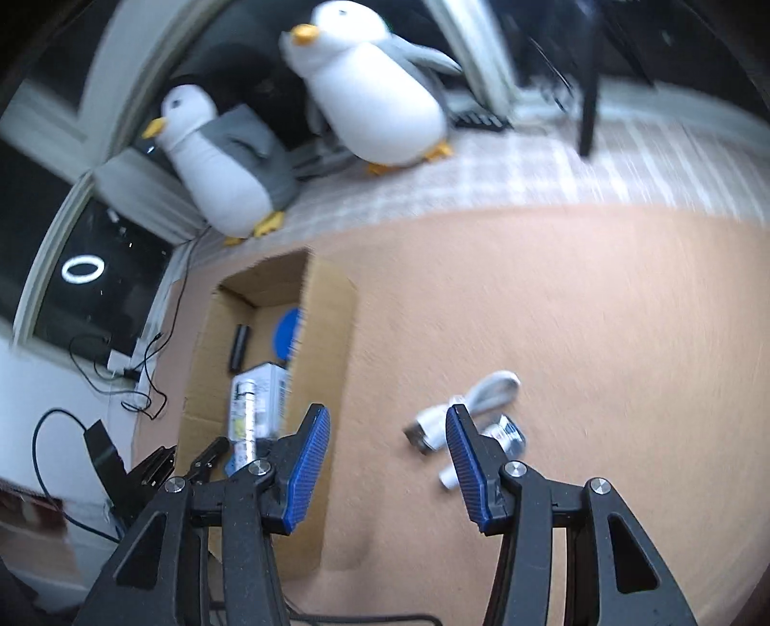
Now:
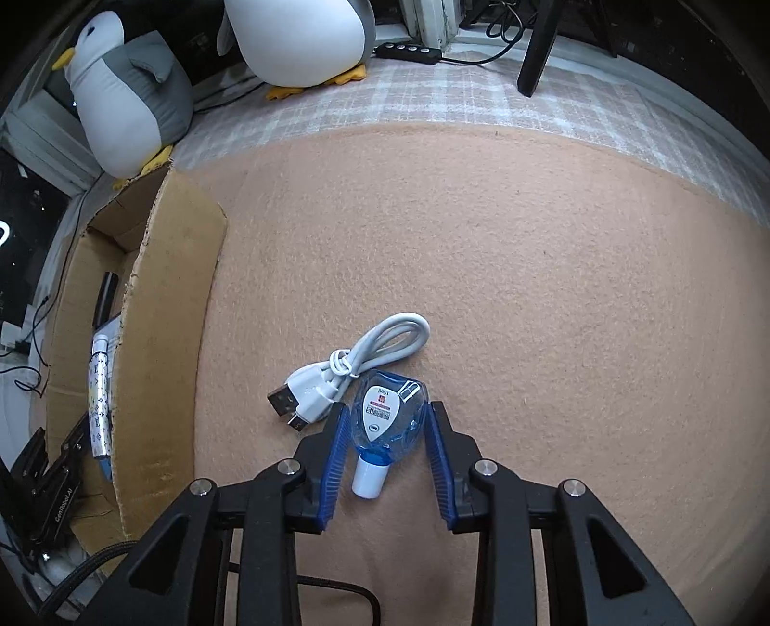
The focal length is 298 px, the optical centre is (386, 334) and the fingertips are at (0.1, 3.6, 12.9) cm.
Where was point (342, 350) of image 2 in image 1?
[458, 396]
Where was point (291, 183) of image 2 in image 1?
[406, 261]
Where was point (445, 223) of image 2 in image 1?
[529, 297]
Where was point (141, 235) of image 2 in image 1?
[280, 301]
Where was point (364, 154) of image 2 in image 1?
[463, 236]
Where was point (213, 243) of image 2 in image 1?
[348, 311]
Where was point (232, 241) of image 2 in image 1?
[363, 310]
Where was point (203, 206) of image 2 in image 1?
[339, 283]
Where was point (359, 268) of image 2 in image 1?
[468, 335]
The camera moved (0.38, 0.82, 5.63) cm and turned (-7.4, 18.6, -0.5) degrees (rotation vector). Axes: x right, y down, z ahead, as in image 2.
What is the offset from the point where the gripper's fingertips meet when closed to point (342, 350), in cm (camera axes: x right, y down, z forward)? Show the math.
In image 1: (458, 396)
Lens distortion: too large to triangulate
Depth ≈ 13.3 cm
Right of the camera = (x − centre x) × depth ÷ focal length = (342 − 386) × 13.3 ÷ 298 = -2.0 cm
Down from the camera = (y − centre y) × depth ÷ focal length = (350 − 334) × 13.3 ÷ 298 = 0.7 cm
Offset = (right, down, depth) − fingertips = (-2.0, 0.7, 13.3) − (0.1, 3.6, 12.9) = (-2.1, -2.9, 0.4) cm
Between the fingers? no
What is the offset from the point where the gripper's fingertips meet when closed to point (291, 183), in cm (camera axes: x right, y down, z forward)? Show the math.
In image 1: (406, 261)
Lens distortion: too large to triangulate
Depth ≈ 17.3 cm
Right of the camera ≈ -6.4 cm
Down from the camera ≈ -10.1 cm
Offset = (right, down, depth) − fingertips = (-6.4, -10.1, 17.3) − (0.1, 3.6, 12.9) = (-6.5, -13.7, 4.4) cm
Between the fingers? no
